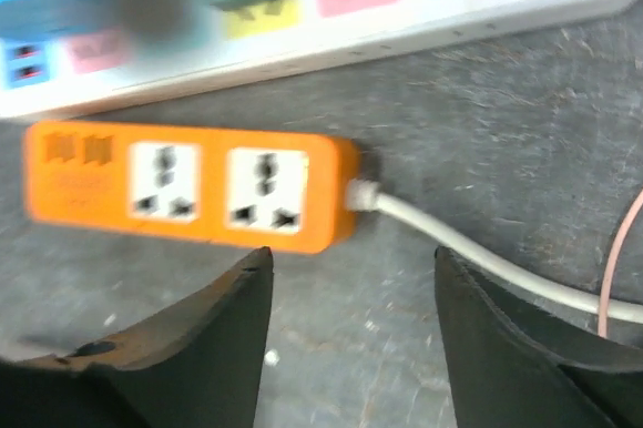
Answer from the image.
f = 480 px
The lateral shift required before the jaws line up with the orange strip near [190, 187] is 7.2 cm to the left.
The orange strip near [190, 187] lies at roughly 20.9 cm from the camera.
